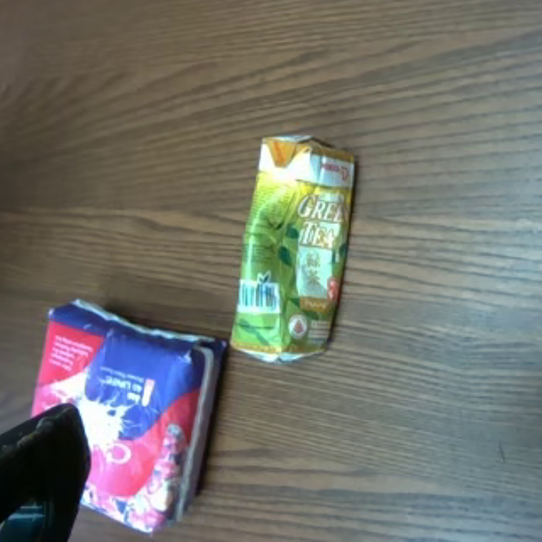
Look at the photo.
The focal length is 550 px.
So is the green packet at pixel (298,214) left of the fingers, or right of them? left
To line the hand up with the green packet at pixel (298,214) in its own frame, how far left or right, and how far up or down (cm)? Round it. left by 3 cm, then down by 6 cm
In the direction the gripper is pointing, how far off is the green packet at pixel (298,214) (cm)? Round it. 24 cm
